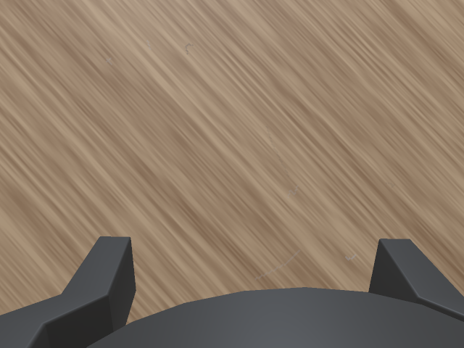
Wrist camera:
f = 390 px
For the gripper to line up with the spot at [95, 165], what vertical move in the gripper's own frame is needed?
Answer:
up 1.6 centimetres
Where does the spot at [287, 204] sit laterally compared with the fingertips?
Answer:
right 1.6 centimetres
Do we move right or left to line up with the spot at [45, 98]?
Answer:
left
Tell me how much farther the gripper must advance to line up with the spot at [45, 98].
Answer:
approximately 5.3 centimetres
Left or right: where is the spot at [95, 165] relative to the jaws?
Answer:
left
